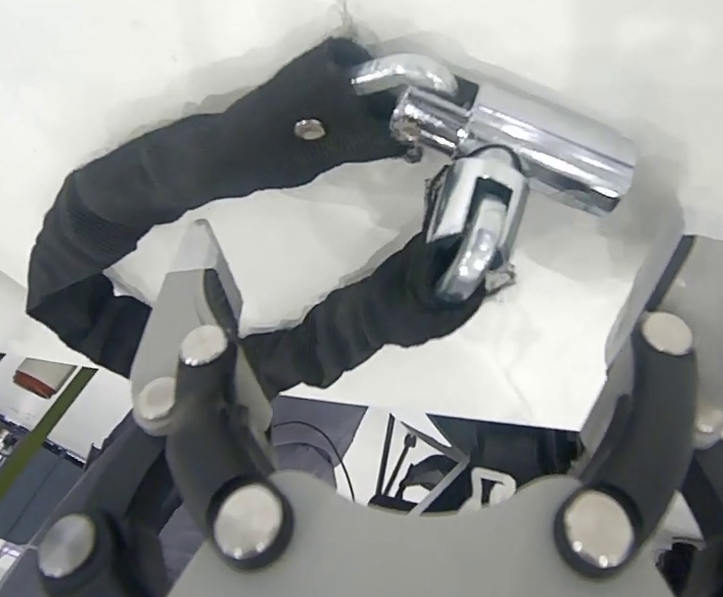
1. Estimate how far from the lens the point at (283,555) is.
62 millimeters.
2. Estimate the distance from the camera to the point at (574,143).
79 millimeters.
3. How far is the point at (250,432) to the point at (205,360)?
18 millimeters.
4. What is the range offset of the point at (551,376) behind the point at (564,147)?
104 millimeters.
